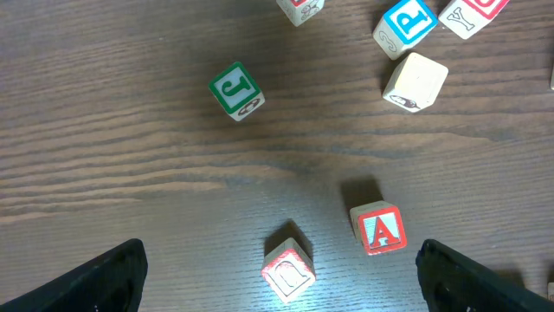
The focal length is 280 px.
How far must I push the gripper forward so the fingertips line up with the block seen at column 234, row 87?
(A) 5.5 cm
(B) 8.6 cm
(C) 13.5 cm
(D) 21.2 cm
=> C
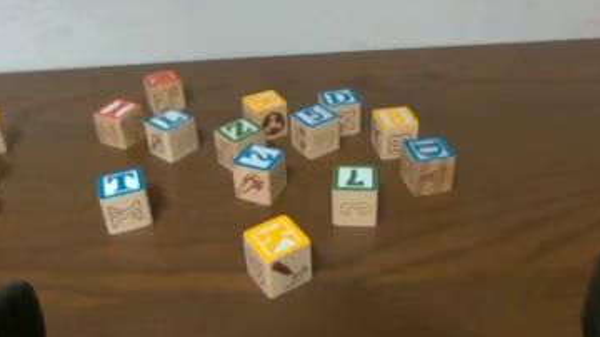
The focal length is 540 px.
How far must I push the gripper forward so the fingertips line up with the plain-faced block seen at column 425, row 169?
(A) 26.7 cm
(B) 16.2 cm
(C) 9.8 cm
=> A
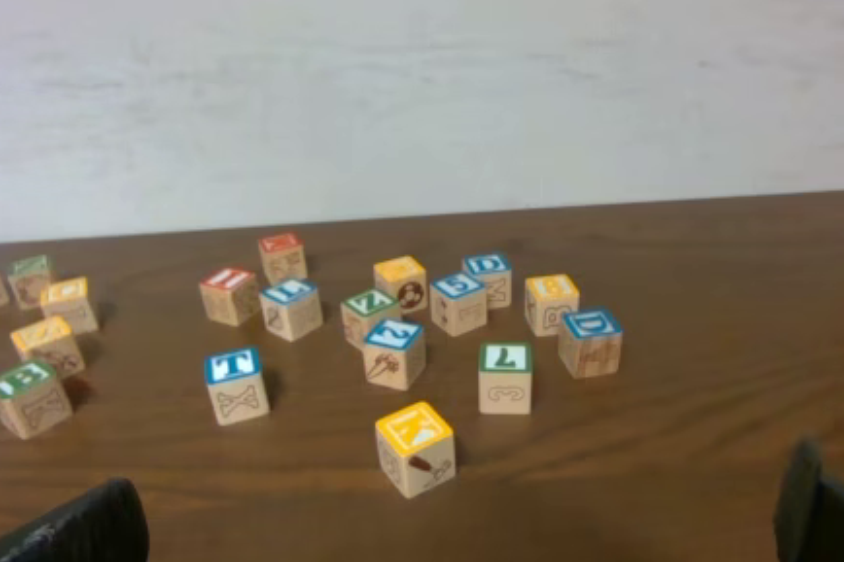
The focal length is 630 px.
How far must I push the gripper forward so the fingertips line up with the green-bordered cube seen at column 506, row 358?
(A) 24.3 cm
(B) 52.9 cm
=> A
